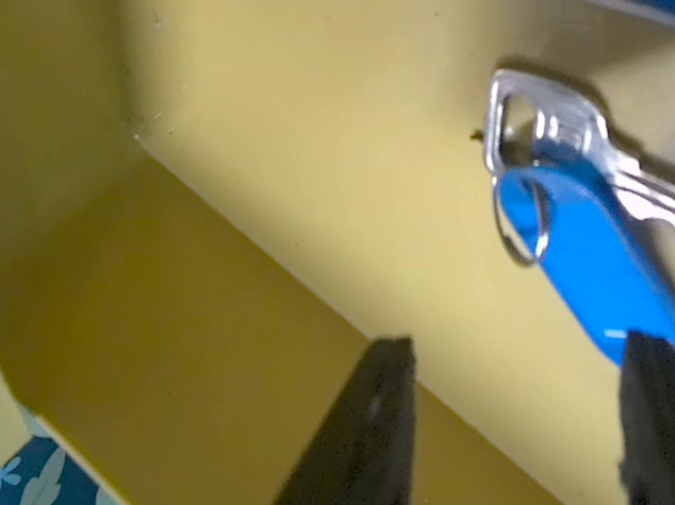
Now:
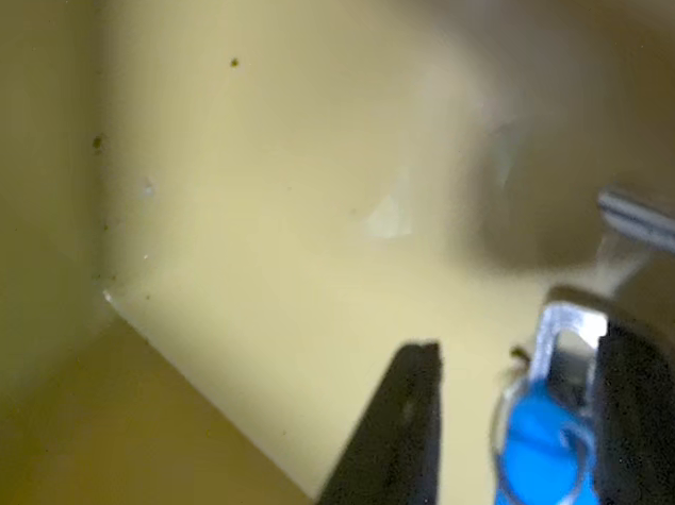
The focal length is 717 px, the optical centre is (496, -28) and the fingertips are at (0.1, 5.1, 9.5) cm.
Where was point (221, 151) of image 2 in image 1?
out of view
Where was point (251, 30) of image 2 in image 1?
out of view
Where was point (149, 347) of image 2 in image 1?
[174, 186]
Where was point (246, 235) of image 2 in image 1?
[250, 69]
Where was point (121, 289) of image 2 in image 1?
[148, 129]
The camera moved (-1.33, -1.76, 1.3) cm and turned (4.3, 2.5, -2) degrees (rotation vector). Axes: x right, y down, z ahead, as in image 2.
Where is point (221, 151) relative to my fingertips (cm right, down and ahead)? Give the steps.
Same point in image 1: out of view, so can't triangulate
Depth: about 12.4 cm
Right of the camera: about -4.8 cm
Down from the camera: about 2.9 cm
Offset = (right, down, depth) - fingertips = (-4.8, 2.9, 12.4) - (0.1, 5.1, 9.5) = (-4.9, -2.2, 2.9) cm
Between the fingers? no
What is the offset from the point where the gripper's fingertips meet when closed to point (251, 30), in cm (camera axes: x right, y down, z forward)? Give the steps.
Same point in image 1: out of view, so can't triangulate
Depth: about 10.6 cm
Right of the camera = (x - centre x) * depth / focal length = (251 - 496) * 10.6 / 717 = -3.6 cm
Down from the camera = (y - centre y) * depth / focal length = (30 - (-28)) * 10.6 / 717 = 0.9 cm
Offset = (right, down, depth) - fingertips = (-3.6, 0.9, 10.6) - (0.1, 5.1, 9.5) = (-3.7, -4.2, 1.1) cm
Between the fingers? no
